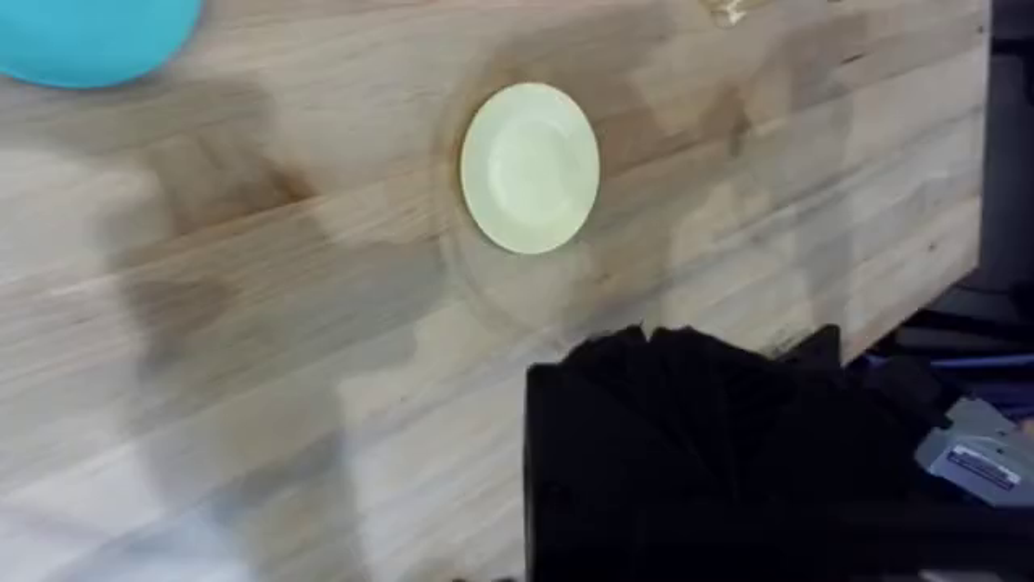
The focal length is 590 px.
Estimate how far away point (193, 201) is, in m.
0.301
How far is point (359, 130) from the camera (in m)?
0.343
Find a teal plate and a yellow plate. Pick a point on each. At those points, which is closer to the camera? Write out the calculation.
Teal plate: at (89, 34), depth ≈ 26.6 cm
Yellow plate: at (532, 167), depth ≈ 40.9 cm
Compare the depths: 26.6 < 40.9
Closer: teal plate
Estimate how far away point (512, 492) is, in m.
0.447
